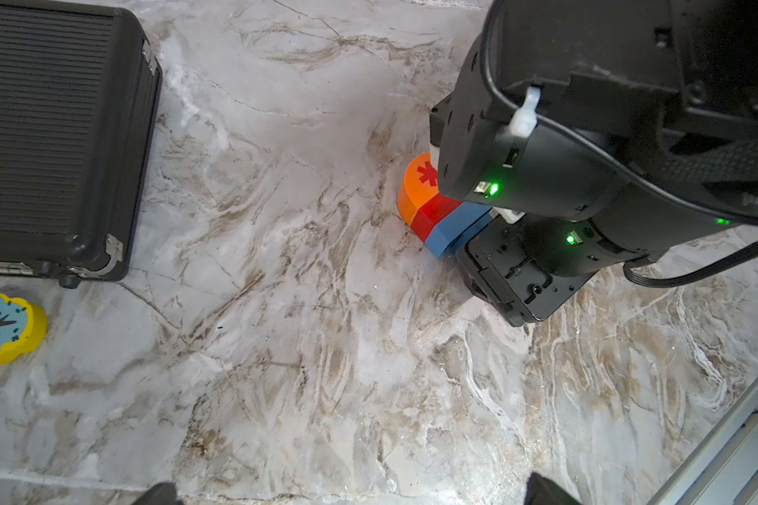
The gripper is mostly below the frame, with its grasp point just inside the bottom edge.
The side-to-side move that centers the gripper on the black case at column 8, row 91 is 25.6 cm to the left.
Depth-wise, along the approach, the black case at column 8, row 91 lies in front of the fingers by 23.7 cm.
